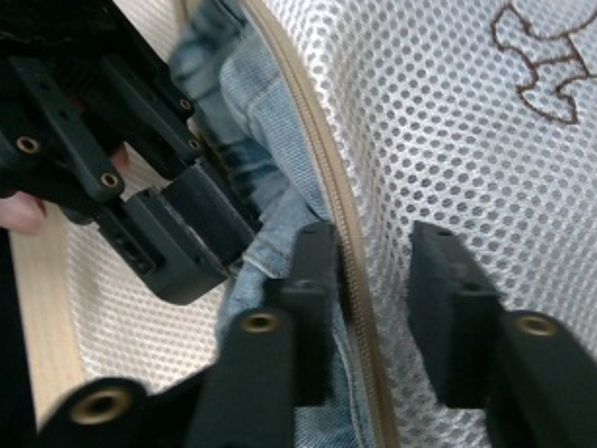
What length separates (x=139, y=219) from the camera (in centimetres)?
14.3

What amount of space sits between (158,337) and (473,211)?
0.153 meters

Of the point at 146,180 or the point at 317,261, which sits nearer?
the point at 317,261

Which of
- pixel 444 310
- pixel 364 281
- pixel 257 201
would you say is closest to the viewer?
pixel 444 310

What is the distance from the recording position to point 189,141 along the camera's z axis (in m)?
0.176

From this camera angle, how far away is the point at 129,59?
18.0cm

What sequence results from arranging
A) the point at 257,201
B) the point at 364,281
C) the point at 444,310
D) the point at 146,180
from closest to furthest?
the point at 444,310 < the point at 364,281 < the point at 257,201 < the point at 146,180

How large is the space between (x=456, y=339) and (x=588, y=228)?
95mm

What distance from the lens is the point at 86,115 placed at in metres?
0.174

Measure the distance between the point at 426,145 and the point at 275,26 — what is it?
5.5 centimetres

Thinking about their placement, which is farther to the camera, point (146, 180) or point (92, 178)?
point (146, 180)

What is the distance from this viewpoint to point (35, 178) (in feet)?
0.421

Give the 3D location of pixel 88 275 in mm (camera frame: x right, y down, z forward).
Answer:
(-103, 26, 217)

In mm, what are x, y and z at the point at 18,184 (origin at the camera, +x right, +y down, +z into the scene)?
(-80, -11, 128)

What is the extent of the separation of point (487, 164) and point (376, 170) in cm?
3.6

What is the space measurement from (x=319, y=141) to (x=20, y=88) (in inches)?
3.63

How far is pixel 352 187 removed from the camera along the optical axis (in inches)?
4.28

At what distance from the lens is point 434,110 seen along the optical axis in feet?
0.416

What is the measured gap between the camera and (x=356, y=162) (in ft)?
0.367

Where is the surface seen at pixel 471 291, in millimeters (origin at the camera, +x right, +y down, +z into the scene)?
(31, 12, 74)

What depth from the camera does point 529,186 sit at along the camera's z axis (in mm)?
128

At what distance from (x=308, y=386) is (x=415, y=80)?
3.82 inches

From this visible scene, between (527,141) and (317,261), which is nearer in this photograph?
(317,261)
